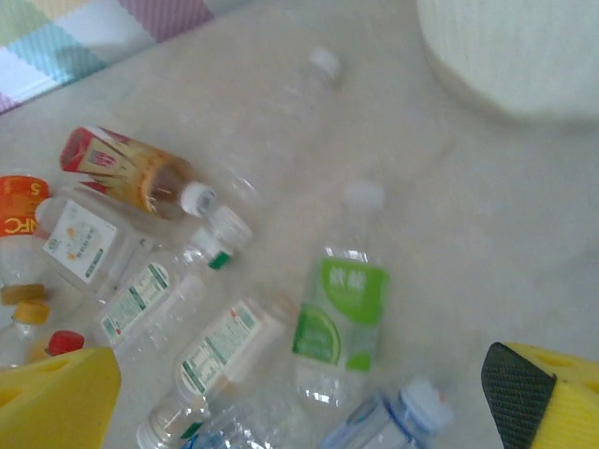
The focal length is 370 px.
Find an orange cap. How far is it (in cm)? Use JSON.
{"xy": [32, 311], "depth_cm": 38.6}
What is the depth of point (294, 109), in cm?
37.3
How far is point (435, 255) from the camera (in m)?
0.292
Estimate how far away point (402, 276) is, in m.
0.297
